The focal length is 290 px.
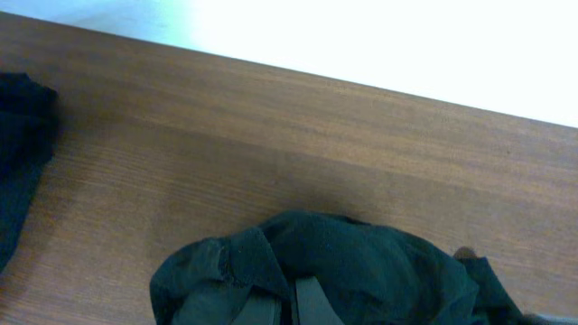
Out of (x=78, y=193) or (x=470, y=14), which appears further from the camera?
(x=78, y=193)

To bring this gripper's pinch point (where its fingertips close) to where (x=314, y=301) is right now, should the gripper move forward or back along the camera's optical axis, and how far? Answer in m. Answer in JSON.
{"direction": "back", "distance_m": 0.032}

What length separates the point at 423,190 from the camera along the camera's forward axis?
1.318 feet

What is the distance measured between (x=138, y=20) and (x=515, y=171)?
613 mm

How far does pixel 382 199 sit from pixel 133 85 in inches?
15.94

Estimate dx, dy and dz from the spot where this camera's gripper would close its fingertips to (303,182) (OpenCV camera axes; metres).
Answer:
(0.021, -0.007, 0.301)

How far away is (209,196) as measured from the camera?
380 mm

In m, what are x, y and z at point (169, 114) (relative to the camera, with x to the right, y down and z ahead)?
(-0.176, -0.071, 0.429)

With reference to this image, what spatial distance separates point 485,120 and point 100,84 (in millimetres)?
602

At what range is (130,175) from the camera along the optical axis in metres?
0.384

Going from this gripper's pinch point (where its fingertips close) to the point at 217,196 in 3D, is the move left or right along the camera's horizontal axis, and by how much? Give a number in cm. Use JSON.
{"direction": "left", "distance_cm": 9.2}

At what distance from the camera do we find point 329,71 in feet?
1.540

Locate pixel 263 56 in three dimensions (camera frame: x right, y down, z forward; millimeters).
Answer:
(-42, -171, 470)

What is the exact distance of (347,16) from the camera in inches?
14.92

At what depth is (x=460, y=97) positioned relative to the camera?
1.509 ft

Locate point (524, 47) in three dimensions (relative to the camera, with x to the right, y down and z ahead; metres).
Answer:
(0.297, -0.146, 0.366)

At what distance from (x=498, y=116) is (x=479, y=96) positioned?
2.07 inches

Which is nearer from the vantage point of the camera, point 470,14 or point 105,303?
point 105,303

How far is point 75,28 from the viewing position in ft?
1.606

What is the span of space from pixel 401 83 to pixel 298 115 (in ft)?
0.564

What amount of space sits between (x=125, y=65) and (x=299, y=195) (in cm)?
34.6

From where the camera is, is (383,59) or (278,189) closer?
(278,189)

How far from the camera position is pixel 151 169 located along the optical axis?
0.390 m

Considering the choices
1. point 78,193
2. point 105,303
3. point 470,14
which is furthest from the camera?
point 78,193

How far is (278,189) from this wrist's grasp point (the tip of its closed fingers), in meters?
0.294

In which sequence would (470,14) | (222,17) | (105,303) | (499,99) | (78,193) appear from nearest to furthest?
(105,303), (470,14), (78,193), (222,17), (499,99)

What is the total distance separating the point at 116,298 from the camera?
320mm
